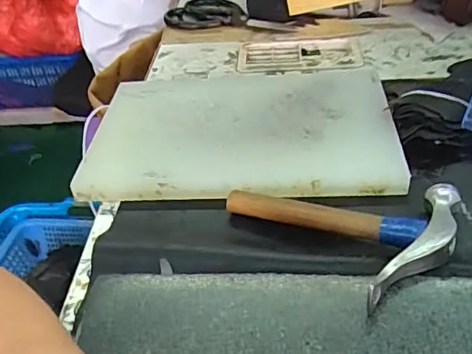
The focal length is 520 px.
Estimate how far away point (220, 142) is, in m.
0.515
